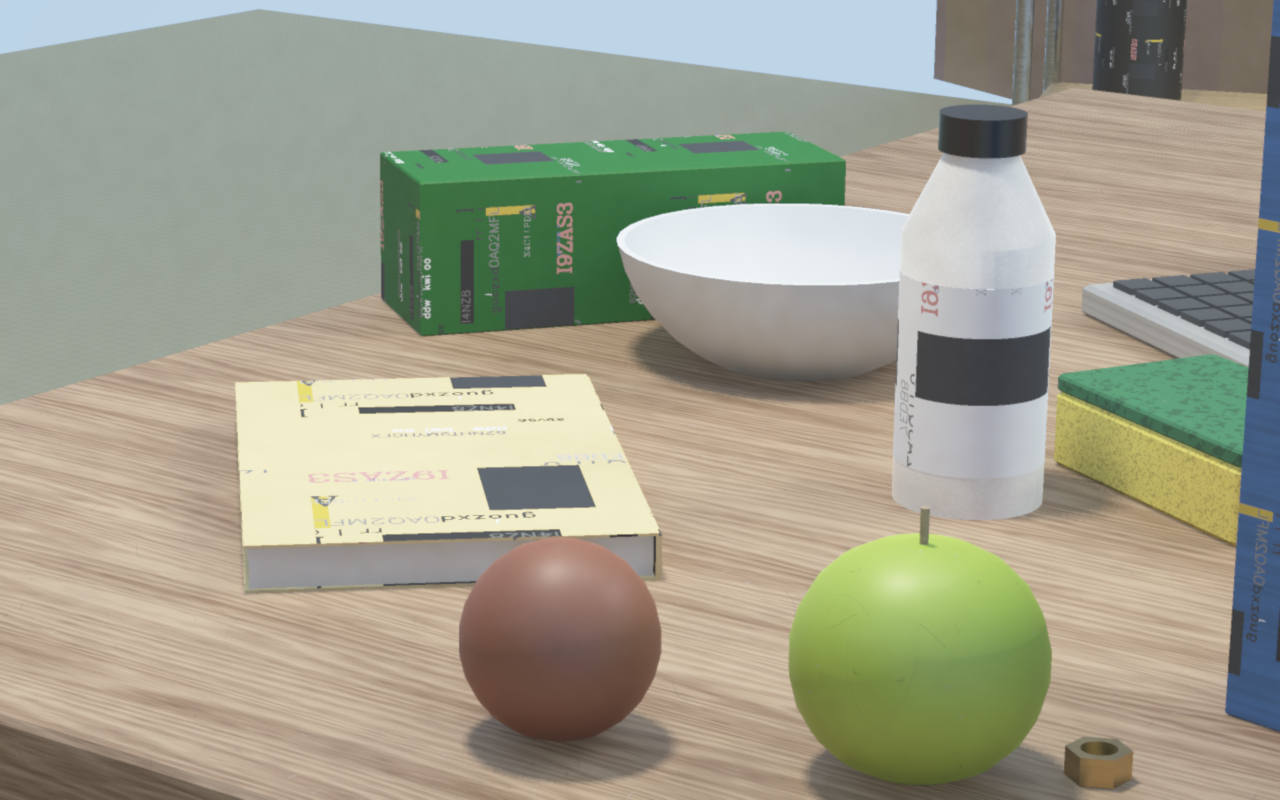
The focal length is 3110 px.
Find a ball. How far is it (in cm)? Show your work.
Position in the image: (560, 639)
Edges: (488, 567), (631, 711)
Size in the image = √((631 − 488)² + (711 − 567)²) = 203 px
Real size ≈ 5.6 cm
Distance from the camera = focal length × real size / size in the image = 3110 × 5.6 / 203 = 85.8 cm
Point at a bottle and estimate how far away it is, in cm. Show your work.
Position in the image: (974, 326)
Edges: (966, 519), (984, 105)
Size in the image = √((984 − 966)² + (519 − 105)²) = 414 px
Real size ≈ 14.2 cm
Distance from the camera = focal length × real size / size in the image = 3110 × 14.2 / 414 = 106.7 cm
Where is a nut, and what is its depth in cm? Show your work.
Position in the image: (1098, 762)
Edges: (1064, 760), (1132, 765)
Size in the image = √((1132 − 1064)² + (765 − 760)²) = 68 px
Real size ≈ 1.9 cm
Distance from the camera = focal length × real size / size in the image = 3110 × 1.9 / 68 = 86.9 cm
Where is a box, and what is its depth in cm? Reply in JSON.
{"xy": [563, 221], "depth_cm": 130.8}
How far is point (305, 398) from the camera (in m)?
1.15
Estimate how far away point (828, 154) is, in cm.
135.2
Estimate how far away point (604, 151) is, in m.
1.35
